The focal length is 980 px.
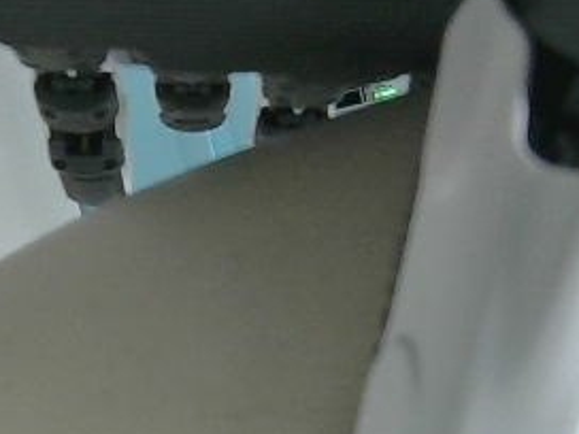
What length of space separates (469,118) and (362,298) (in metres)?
0.04

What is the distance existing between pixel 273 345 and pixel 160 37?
0.04 metres

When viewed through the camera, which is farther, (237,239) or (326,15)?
(237,239)

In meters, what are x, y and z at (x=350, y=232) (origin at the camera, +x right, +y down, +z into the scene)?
(0.007, 0.002, 0.125)

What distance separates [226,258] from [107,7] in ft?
0.13

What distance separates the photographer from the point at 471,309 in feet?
0.32

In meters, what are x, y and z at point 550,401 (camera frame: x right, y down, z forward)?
(0.025, 0.018, 0.097)

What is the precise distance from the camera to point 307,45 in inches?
4.37

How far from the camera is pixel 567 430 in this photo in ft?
0.32

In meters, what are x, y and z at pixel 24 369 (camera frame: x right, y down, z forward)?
(-0.038, 0.022, 0.136)

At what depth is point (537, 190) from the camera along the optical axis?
0.299 feet

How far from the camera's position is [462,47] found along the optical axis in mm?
95

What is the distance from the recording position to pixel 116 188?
207 millimetres

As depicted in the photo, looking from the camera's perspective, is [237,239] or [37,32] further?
[237,239]

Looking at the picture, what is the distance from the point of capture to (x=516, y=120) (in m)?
0.09

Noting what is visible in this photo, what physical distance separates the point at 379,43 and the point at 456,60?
0.056ft

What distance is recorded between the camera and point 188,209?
0.14 m

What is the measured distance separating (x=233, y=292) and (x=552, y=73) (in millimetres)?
54

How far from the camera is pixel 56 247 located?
0.14 m

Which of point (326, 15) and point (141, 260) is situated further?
point (141, 260)

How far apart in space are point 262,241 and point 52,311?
0.03 metres
